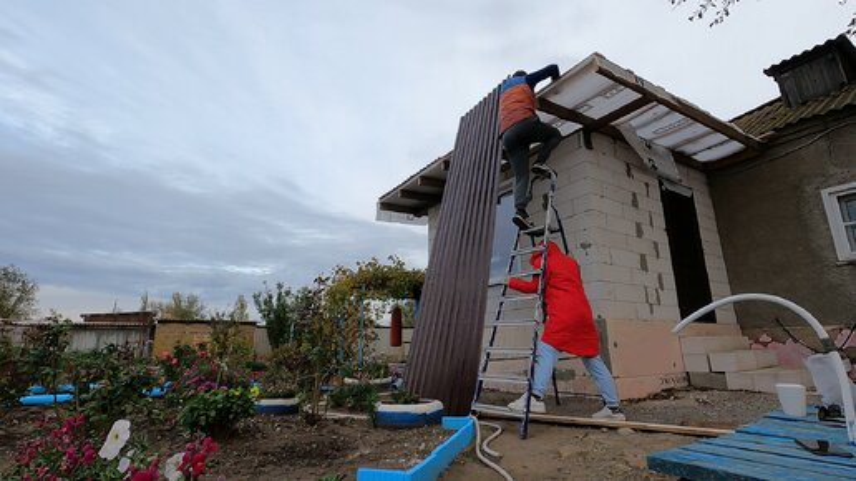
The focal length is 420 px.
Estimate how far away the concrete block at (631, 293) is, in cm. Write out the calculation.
Endpoints: (615, 292), (645, 294)
Actual size: about 38.4 cm
Size in the image = sqrt((645 - 615)^2 + (294 - 292)^2) = 30 px
Depth = focal length * actual size / size in the image = 420 * 38.4 / 30 = 537.6 cm
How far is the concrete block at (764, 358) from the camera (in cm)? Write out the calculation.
Endpoints: (754, 358), (777, 358)
Actual size: about 32.5 cm
Size in the image = 777 - 754 = 23 px
Depth = focal length * actual size / size in the image = 420 * 32.5 / 23 = 593.5 cm
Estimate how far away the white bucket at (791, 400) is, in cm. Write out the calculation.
Endpoints: (790, 383), (790, 416)
Actual size: about 17.6 cm
Size in the image = 416 - 383 = 33 px
Depth = focal length * actual size / size in the image = 420 * 17.6 / 33 = 224.0 cm
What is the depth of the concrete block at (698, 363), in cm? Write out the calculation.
Endpoints: (683, 362), (709, 362)
Actual size: about 33.2 cm
Size in the image = 709 - 683 = 26 px
Depth = focal length * actual size / size in the image = 420 * 33.2 / 26 = 536.3 cm
